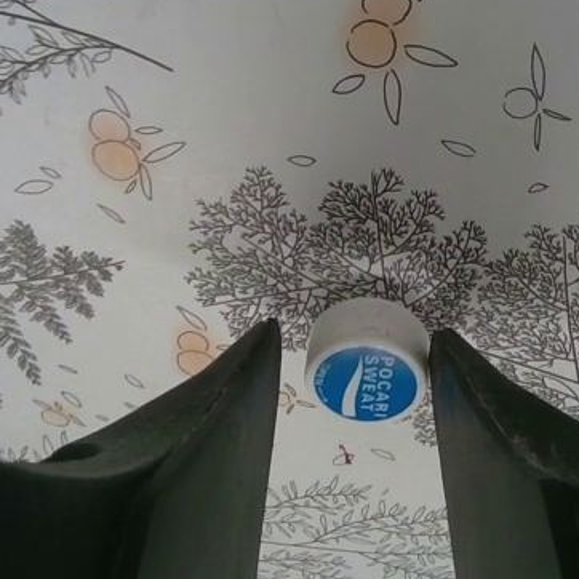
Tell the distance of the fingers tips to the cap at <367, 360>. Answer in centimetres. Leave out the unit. 1.1
